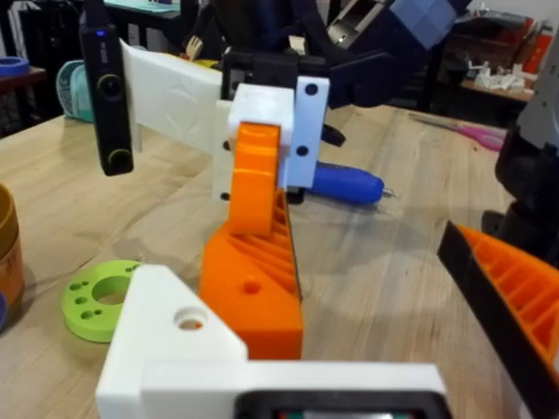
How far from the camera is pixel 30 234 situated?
0.430m

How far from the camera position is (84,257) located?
412mm

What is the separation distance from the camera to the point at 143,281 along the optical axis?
0.093 m

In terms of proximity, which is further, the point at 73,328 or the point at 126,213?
the point at 126,213

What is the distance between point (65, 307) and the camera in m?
0.335

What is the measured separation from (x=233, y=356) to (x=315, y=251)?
0.399m

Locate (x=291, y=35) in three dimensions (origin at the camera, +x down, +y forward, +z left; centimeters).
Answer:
(-11.7, 28.9, -0.8)

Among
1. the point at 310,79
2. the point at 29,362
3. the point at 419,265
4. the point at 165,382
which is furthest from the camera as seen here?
the point at 419,265

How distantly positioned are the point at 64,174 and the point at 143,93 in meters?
0.347

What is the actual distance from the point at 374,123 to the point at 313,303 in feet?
1.694

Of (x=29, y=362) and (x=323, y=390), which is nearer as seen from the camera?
(x=323, y=390)

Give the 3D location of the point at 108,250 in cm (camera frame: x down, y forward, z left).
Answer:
(4.3, 42.5, 17.6)

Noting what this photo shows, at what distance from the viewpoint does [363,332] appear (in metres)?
0.379

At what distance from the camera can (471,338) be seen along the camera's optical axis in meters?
0.390

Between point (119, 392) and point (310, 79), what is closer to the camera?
point (119, 392)

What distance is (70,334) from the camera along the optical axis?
332 mm

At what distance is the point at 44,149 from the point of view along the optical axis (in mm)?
595

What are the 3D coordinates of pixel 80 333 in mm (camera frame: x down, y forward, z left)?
(99, 327, 159)

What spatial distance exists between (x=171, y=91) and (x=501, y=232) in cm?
36.9

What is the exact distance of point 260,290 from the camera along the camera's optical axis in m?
0.109

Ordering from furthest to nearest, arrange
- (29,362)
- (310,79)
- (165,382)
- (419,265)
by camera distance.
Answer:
1. (419,265)
2. (29,362)
3. (310,79)
4. (165,382)

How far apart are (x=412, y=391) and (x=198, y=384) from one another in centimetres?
3.3

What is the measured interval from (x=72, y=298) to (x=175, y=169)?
0.926 feet
